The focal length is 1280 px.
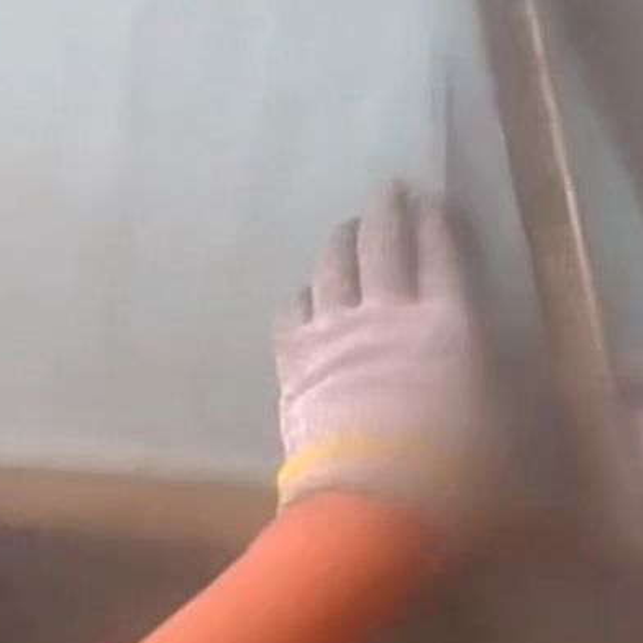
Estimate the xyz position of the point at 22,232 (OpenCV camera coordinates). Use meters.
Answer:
(-0.135, -0.041, 0.596)

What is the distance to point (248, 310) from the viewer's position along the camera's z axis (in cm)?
58.7

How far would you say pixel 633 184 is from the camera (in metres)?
0.56

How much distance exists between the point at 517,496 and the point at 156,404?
0.17 metres

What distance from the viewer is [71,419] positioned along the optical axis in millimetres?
580

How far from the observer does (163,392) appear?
0.58m

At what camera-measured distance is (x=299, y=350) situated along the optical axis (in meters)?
0.52

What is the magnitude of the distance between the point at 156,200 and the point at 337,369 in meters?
0.14

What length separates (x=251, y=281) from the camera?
58.9 centimetres

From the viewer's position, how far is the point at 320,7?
61.9 centimetres

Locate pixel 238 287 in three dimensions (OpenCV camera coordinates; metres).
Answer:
(-0.037, -0.015, 0.589)

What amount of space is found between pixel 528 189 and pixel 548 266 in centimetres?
3.8

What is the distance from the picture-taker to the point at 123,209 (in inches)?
23.53

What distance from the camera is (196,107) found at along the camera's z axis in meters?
0.61

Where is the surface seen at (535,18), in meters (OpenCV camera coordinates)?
(0.098, -0.138, 0.577)
